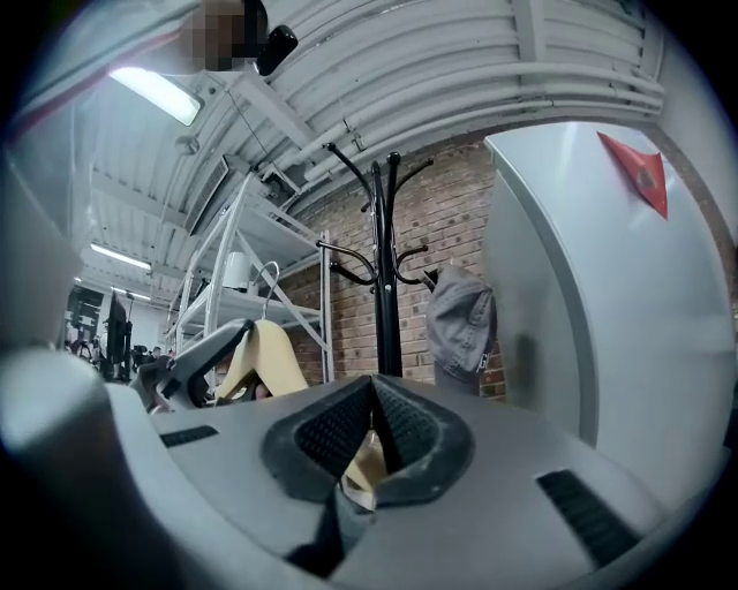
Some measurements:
Measured from the camera, the closer of the point at [491, 273] and the point at [354, 145] is the point at [491, 273].
Measured from the camera, the closer of the point at [468, 166] and the point at [248, 163] is the point at [468, 166].
Measured from the camera, the closer of the point at [209, 330] and the point at [461, 325] is the point at [461, 325].
The range from the camera to the point at [462, 304] is 258 millimeters.
